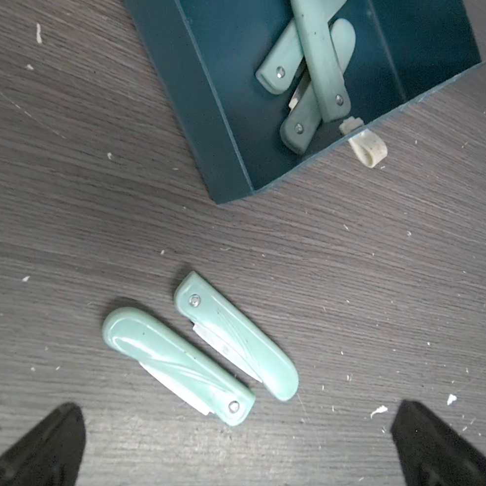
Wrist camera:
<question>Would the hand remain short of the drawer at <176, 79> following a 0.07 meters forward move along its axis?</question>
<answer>Yes.</answer>
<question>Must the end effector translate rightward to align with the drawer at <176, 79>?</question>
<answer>No.</answer>
